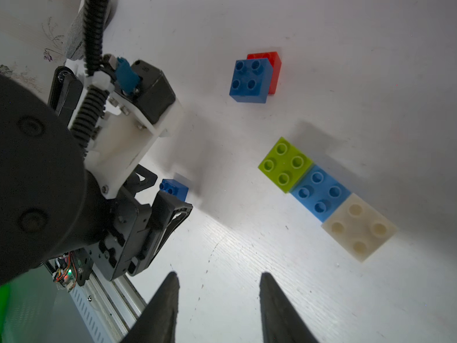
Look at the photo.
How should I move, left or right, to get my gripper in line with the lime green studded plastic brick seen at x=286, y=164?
right
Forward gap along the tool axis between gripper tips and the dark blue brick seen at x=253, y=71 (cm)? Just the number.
13.2
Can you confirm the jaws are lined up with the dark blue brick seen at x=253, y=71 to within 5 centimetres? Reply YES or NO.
NO
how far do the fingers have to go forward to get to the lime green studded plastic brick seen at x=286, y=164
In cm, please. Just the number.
8.2
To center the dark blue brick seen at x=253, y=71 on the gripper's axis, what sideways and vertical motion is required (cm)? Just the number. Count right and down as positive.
3.4, -8.6
